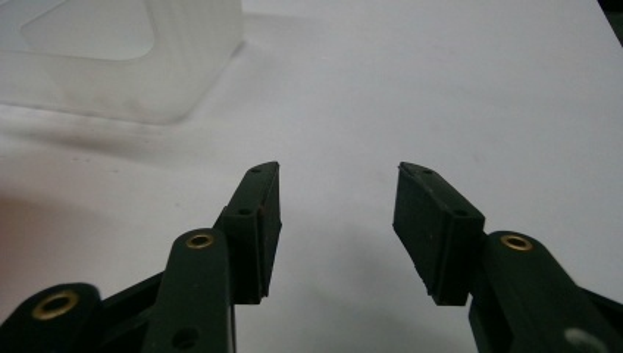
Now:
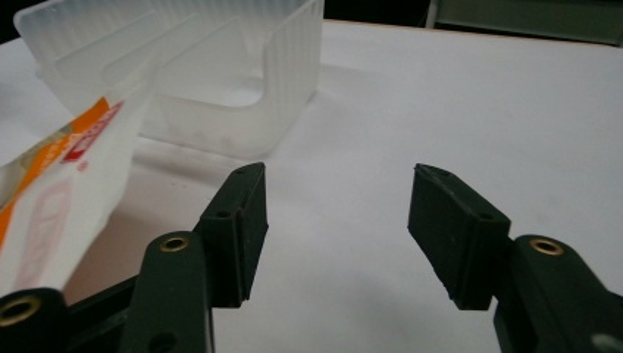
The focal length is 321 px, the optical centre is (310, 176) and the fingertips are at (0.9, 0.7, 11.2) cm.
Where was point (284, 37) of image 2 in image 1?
out of view
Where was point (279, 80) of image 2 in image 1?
[182, 32]
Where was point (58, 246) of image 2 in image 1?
out of view
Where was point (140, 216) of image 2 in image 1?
[37, 199]
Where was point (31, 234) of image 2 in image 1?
out of view
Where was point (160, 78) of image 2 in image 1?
[38, 33]
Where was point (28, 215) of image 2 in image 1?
out of view
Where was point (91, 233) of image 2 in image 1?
out of view
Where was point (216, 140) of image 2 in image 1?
[121, 104]
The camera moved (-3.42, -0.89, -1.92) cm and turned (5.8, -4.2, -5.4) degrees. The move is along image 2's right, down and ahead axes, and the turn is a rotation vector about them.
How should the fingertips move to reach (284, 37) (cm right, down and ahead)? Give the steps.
Match in image 1: out of view, so can't triangulate
Estimated depth ≈ 21.2 cm
Right of the camera = (x - centre x) × depth / focal length = (284 - 310) × 21.2 / 321 = -1.7 cm
Down from the camera = (y - centre y) × depth / focal length = (37 - 176) × 21.2 / 321 = -9.2 cm
Offset = (right, down, depth) - fingertips = (-1.7, -9.2, 21.2) - (0.9, 0.7, 11.2) = (-2.6, -9.9, 10.0) cm
Between the fingers? no
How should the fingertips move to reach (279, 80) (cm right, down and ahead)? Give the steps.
Match in image 1: (182, 32)
Lens distortion: small
Corrected for the turn = (182, 32) rotated by (-5.8, 4.2, 5.4) degrees = (225, 63)
Disparity in x = 225 - 279 = -54 px
Pixels from centre = 225 - 310 = -85 px
Depth = (focal length × move right - pixels from centre × move ahead) / disparity = (321 × (-3.42) - (-85) × (-1.92)) / (-54) = (-1097.82 - 163.2) / (-54) = -1261.02 / (-54) = 23.4 cm
Right of the camera = (x - centre x) × depth / focal length = (279 - 310) × 23.4 / 321 = -2.3 cm
Down from the camera = (y - centre y) × depth / focal length = (80 - 176) × 23.4 / 321 = -7.0 cm
Offset = (right, down, depth) - fingertips = (-2.3, -7.0, 23.4) - (0.9, 0.7, 11.2) = (-3.2, -7.7, 12.2) cm
Between the fingers? no
